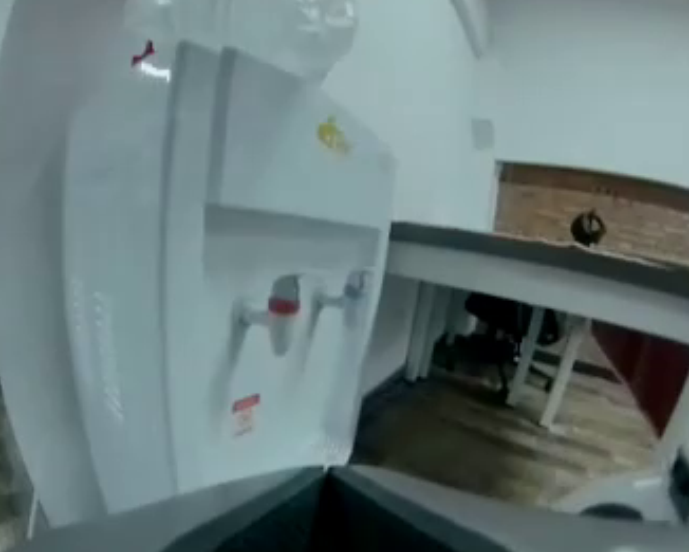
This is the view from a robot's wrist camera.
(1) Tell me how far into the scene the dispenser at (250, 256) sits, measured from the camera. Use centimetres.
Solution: 24.8 centimetres
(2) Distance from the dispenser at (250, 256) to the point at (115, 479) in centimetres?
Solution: 31.5 centimetres
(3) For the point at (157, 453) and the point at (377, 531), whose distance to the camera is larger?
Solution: The point at (157, 453)
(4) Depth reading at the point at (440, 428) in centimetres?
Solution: 137.8 centimetres
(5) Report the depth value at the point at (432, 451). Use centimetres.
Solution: 120.1 centimetres
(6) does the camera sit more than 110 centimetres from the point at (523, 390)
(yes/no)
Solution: Yes
